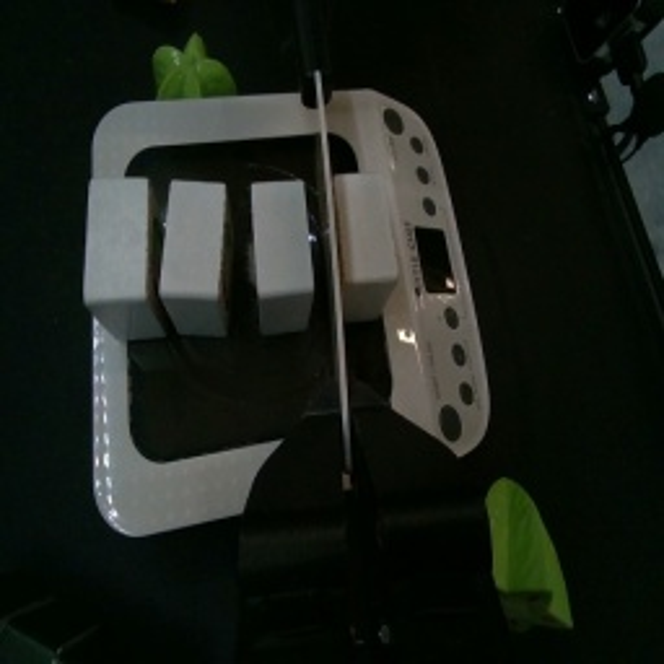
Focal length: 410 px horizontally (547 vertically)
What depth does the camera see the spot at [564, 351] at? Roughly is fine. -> Around 23 centimeters.
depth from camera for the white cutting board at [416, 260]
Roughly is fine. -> Looks like 20 centimeters.
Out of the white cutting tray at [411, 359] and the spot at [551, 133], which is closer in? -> The white cutting tray at [411, 359] is the nearer one.
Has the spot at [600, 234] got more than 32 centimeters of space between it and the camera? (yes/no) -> no
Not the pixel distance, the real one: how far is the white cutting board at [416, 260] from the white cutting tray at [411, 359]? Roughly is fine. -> ~4 centimeters
